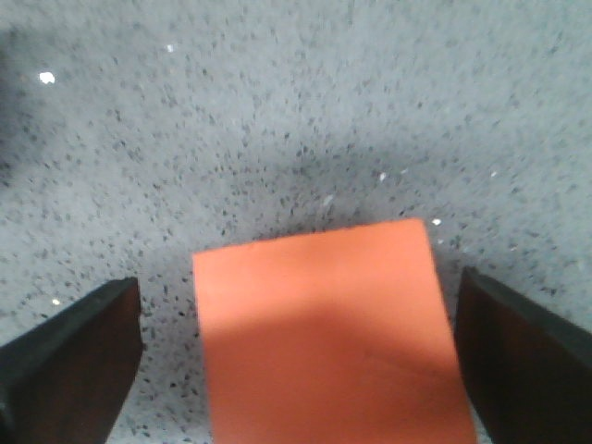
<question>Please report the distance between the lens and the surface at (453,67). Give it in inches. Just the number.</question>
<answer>7.8</answer>
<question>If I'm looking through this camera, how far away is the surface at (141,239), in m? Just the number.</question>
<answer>0.171</answer>
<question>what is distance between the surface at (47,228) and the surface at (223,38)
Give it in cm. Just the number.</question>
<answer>10.5</answer>
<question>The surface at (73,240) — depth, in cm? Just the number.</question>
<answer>17.0</answer>
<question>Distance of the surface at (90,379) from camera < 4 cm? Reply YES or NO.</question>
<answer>NO.</answer>
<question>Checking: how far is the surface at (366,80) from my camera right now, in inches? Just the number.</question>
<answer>7.7</answer>
